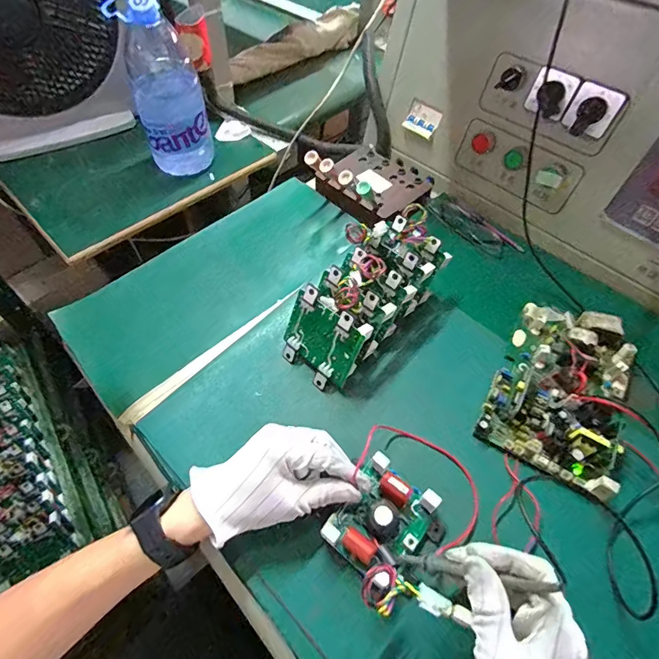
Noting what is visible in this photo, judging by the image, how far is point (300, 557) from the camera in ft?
1.236

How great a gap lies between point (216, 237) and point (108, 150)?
1.160 feet

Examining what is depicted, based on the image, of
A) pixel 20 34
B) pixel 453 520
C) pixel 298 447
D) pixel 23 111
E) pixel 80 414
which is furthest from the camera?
pixel 80 414

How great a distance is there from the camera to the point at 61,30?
0.660 metres

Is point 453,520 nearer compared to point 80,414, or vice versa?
point 453,520

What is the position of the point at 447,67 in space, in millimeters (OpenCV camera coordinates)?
(161, -359, 566)

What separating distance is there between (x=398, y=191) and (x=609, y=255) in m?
0.281

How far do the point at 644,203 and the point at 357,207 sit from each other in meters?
0.338

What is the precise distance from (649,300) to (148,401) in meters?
0.598

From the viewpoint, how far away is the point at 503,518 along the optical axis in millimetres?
401

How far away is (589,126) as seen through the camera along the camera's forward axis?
48.5 centimetres

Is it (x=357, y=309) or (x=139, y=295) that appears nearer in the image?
(x=357, y=309)

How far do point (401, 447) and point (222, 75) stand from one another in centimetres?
80.7

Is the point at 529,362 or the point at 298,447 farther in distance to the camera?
the point at 529,362

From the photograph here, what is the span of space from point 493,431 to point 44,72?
90.9 centimetres

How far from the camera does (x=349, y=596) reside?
1.195 ft

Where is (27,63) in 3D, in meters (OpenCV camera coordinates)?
(-0.522, -0.459, 0.682)

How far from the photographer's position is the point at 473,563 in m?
0.316

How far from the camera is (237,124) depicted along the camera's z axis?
779 millimetres

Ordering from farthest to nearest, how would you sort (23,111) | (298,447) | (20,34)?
(23,111) > (20,34) > (298,447)

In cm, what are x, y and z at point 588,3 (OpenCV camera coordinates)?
(27.2, -34.5, 43.9)

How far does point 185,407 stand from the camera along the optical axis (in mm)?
452

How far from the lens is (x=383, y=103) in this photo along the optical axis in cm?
64.5
